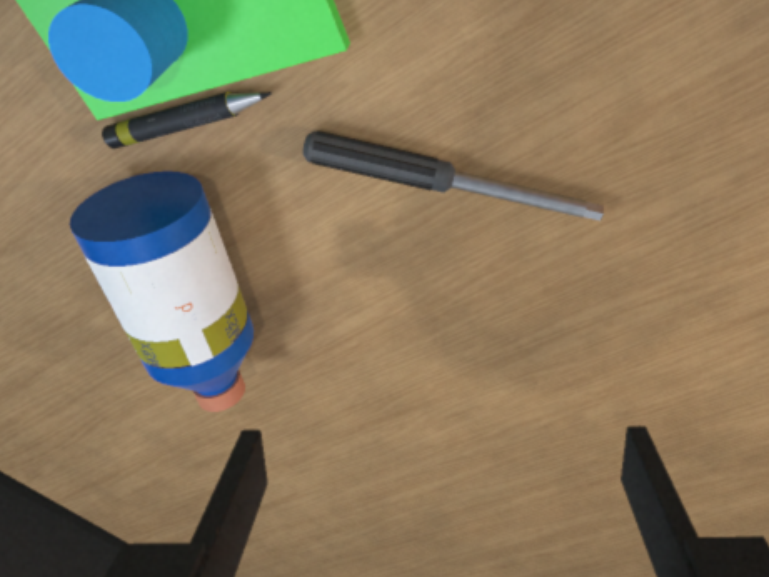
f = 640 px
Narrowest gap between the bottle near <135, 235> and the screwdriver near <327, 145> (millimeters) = 56
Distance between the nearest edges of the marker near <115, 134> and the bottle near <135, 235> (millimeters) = 19
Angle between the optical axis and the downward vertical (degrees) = 42
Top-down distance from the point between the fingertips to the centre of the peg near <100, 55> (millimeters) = 153
